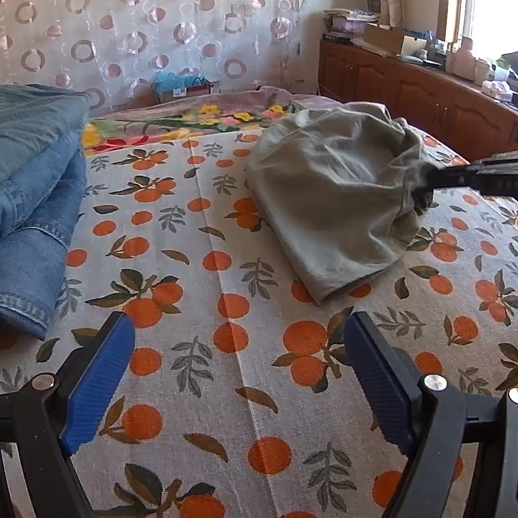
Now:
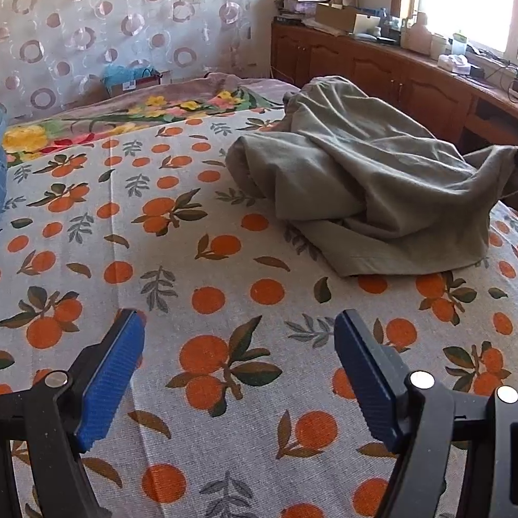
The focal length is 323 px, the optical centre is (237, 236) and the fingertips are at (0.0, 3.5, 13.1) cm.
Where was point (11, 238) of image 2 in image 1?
[96, 222]
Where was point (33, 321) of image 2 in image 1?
[128, 302]
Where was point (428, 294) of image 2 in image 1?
[485, 298]
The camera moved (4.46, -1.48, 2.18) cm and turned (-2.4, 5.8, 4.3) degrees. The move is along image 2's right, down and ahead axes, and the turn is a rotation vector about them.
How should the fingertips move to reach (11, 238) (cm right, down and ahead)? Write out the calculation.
In image 1: (96, 222)
Lens distortion: too large to triangulate
Estimated depth ≈ 23.5 cm
Right of the camera ≈ -20.0 cm
Down from the camera ≈ 0.1 cm
From the fingertips = (right, down, depth) − fingertips = (-20.0, 0.1, 23.5) − (0.0, 3.5, 13.1) = (-20.0, -3.4, 10.4) cm
If I closed now, would that point be between the fingertips? no
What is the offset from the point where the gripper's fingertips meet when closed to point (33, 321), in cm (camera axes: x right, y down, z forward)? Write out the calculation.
In image 1: (128, 302)
Lens distortion: too large to triangulate
Estimated depth ≈ 17.7 cm
Right of the camera ≈ -13.5 cm
Down from the camera ≈ 5.6 cm
From the fingertips = (right, down, depth) − fingertips = (-13.5, 5.6, 17.7) − (0.0, 3.5, 13.1) = (-13.5, 2.1, 4.6) cm
If I closed now, would that point be between the fingertips? no
